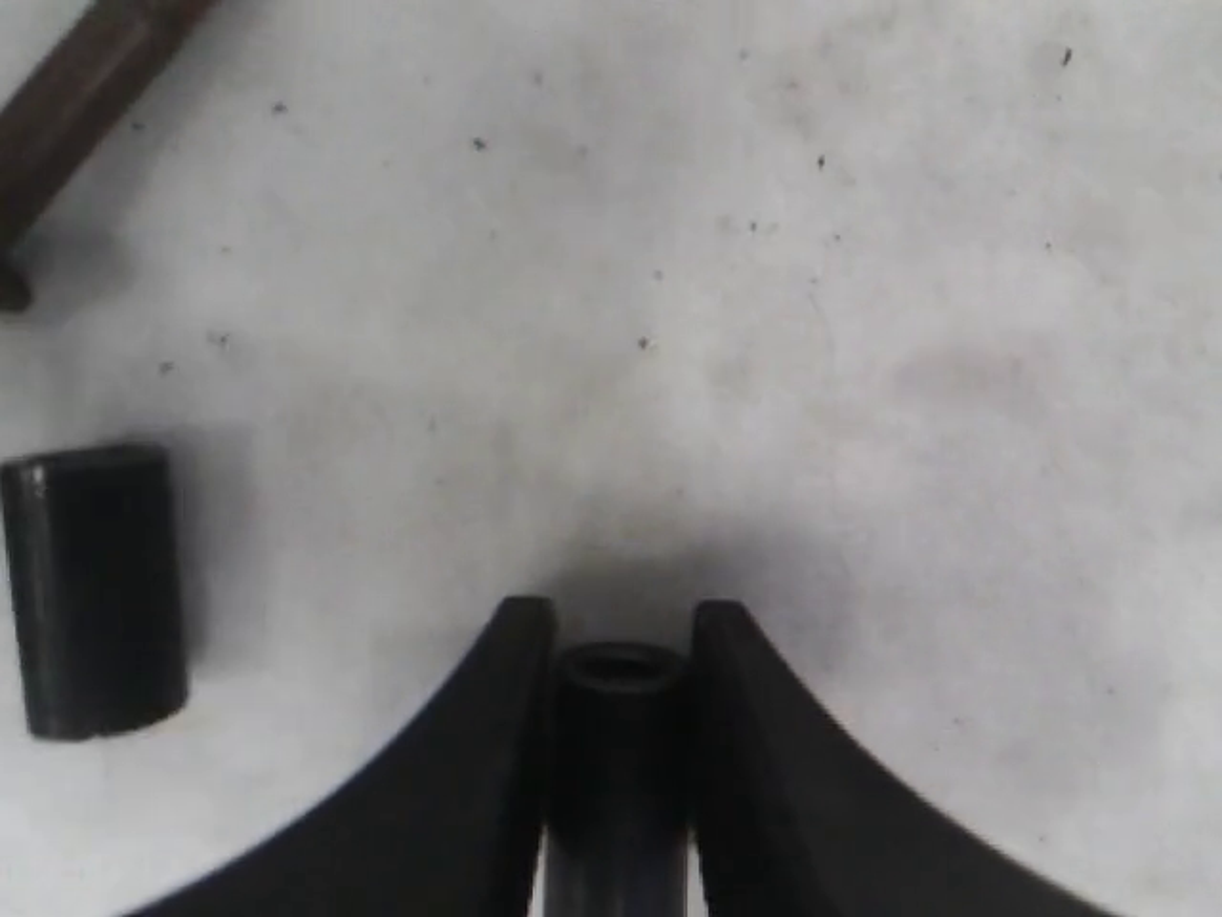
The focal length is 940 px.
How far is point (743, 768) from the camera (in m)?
0.084
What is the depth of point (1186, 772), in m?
0.135
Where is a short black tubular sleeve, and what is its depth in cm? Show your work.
Pixel: (619, 763)
Edge pixels: (553, 778), (684, 782)
Apparent size = √((684 − 553)² + (782 − 778)²) = 131 px
True size ≈ 1.5 cm
Depth = focal length × true size / apparent size = 940 × 1.5 / 131 = 10.8 cm
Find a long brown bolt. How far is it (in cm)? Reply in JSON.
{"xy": [77, 98], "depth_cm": 10.6}
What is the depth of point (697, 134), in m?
0.119
